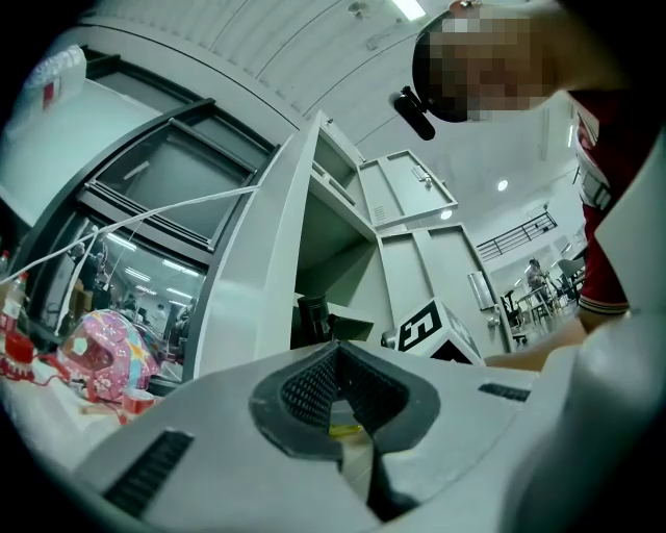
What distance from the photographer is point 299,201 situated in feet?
0.71

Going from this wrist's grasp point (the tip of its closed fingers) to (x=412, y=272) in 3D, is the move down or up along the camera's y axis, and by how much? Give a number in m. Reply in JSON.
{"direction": "up", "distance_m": 0.037}

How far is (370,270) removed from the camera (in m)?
0.42

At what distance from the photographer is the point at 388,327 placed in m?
0.33

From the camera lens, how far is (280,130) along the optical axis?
1.37 metres

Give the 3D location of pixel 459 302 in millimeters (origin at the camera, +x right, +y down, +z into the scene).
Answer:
(276, 82, 289)

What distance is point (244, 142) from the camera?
1.33m

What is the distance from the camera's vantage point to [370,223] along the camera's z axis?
0.49m

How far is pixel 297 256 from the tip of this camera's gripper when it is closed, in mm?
102

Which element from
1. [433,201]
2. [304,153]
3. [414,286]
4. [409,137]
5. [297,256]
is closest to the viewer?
[297,256]

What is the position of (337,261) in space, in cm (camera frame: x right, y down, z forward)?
(1.0, -1.3, 52.9)

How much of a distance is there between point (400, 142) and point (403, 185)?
6.453 ft

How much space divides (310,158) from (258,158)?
5.500ft

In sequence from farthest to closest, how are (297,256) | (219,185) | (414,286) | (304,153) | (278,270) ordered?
(219,185), (414,286), (304,153), (297,256), (278,270)

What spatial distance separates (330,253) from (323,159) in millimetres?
462

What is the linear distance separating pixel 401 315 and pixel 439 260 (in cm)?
17.2

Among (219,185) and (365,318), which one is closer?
(365,318)

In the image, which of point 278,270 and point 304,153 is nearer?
point 278,270

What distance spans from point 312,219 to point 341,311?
238 millimetres

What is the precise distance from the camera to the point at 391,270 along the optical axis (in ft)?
1.29

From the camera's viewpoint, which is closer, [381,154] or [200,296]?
[200,296]

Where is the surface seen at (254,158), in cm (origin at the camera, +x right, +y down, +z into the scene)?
(-86.4, -115.2, 138.9)

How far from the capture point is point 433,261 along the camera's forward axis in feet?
1.16

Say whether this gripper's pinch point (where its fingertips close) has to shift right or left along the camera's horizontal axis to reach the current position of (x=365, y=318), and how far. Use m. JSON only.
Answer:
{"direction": "right", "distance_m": 0.062}

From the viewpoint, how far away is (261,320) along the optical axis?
0.12 m

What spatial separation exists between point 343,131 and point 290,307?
2.34 m

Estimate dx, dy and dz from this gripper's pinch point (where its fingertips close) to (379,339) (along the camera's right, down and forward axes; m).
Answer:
(0.093, 0.115, 0.219)
